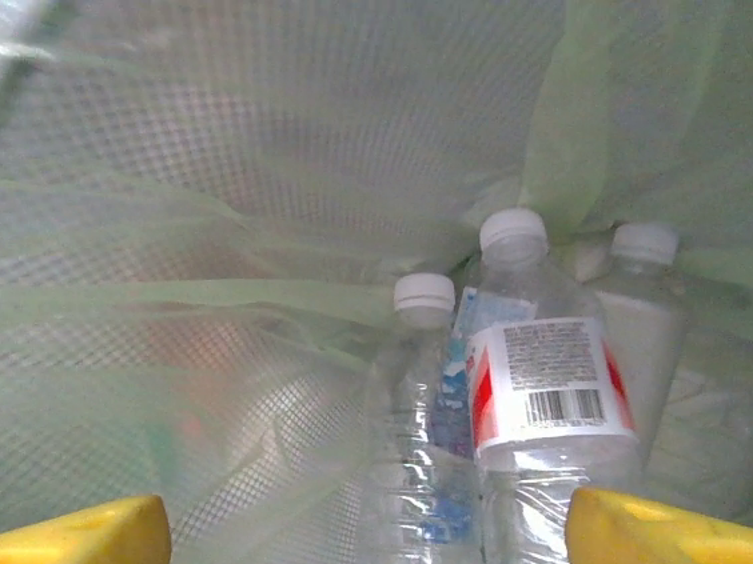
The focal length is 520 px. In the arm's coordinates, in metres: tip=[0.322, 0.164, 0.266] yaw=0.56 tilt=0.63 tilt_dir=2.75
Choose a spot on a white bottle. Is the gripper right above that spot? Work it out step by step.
White bottle: pixel (552, 416)
Spot straight below the gripper: (486, 426)
Gap right in the picture ≈ 0.024 m
Gap up in the picture ≈ 0.005 m
Picture right, in the arm's axes = (cos(yaw), sin(yaw)) = (cos(0.56), sin(0.56)) = (0.847, 0.531)
Picture up, in the arm's axes = (-sin(yaw), cos(yaw)) = (-0.531, 0.847)
Move = gap right * picture right + gap up * picture up = 0.024 * (0.847, 0.531) + 0.005 * (-0.531, 0.847) = (0.018, 0.017) m
New position = tip + move = (0.322, 0.164) + (0.018, 0.017) = (0.340, 0.181) m
Length of the move = sqrt(0.018^2 + 0.017^2) = 0.025 m
Lined up (within 0.02 m)? 0.025 >= 0.02, so no
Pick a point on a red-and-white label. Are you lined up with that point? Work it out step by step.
Red-and-white label: pixel (545, 379)
Spot straight below the gripper: (486, 426)
Gap right in the picture ≈ 0.022 m
Gap up in the picture ≈ 0.018 m
Picture right, in the arm's axes = (cos(yaw), sin(yaw)) = (cos(0.56), sin(0.56)) = (0.847, 0.531)
Picture up, in the arm's axes = (-sin(yaw), cos(yaw)) = (-0.531, 0.847)
Move = gap right * picture right + gap up * picture up = 0.022 * (0.847, 0.531) + 0.018 * (-0.531, 0.847) = (0.009, 0.027) m
New position = tip + move = (0.322, 0.164) + (0.009, 0.027) = (0.331, 0.191) m
Length of the move = sqrt(0.009^2 + 0.027^2) = 0.028 m
Lined up (within 0.02 m)? 0.028 >= 0.02, so no
